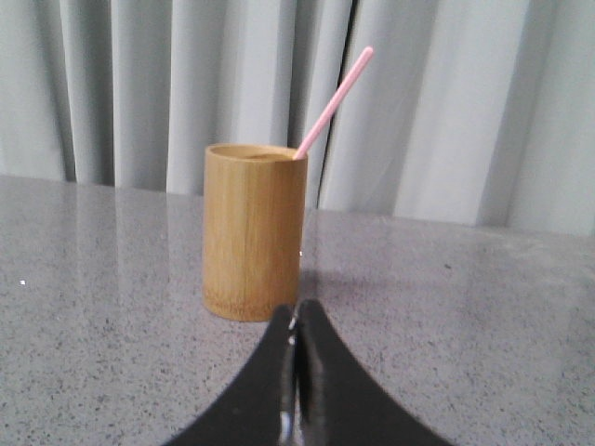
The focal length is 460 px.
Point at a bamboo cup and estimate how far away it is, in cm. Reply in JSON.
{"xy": [255, 185], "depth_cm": 32.1}
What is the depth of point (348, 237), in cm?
58.1
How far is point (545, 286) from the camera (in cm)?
47.8
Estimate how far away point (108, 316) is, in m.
0.349
